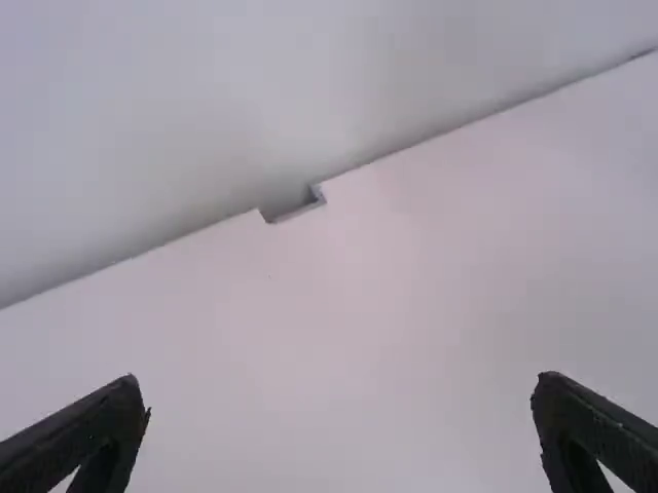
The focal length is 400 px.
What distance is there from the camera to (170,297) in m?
0.349

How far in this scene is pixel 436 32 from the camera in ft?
1.310

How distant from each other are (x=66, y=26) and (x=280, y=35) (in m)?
0.151

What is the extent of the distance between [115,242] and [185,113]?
0.485ft

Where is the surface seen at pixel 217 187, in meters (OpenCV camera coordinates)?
(-0.120, -0.063, 0.401)

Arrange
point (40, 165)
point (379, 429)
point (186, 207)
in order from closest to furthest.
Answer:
1. point (379, 429)
2. point (40, 165)
3. point (186, 207)

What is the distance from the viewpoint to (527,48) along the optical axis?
47.2 cm

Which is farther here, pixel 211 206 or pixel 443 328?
pixel 211 206

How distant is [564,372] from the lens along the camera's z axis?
29.1 centimetres

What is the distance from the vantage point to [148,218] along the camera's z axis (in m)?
0.387

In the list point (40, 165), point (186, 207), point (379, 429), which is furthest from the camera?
point (186, 207)

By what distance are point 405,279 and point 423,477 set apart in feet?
0.499

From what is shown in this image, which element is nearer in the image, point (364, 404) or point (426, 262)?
point (364, 404)

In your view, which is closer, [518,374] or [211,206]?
[518,374]

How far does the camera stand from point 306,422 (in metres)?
0.277

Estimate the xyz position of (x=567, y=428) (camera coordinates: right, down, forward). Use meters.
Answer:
(0.047, 0.036, 0.081)

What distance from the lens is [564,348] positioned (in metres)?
0.302

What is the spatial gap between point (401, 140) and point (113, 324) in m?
0.356

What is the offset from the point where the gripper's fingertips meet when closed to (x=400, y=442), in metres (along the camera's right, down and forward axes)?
(0.041, 0.094, 0.172)

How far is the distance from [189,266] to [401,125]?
278mm

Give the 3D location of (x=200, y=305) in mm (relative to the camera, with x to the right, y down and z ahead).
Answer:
(-117, 47, 342)

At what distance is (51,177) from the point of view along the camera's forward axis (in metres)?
0.321

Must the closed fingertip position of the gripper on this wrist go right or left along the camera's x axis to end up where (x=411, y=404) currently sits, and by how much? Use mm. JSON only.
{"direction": "right", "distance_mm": 52}

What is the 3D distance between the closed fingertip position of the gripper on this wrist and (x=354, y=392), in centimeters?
20.6

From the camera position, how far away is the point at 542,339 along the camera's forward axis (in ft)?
1.009

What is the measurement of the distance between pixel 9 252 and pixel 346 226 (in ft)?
0.979

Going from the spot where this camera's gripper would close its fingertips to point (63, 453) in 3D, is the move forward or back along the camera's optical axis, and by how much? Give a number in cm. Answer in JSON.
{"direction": "back", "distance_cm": 2.7}
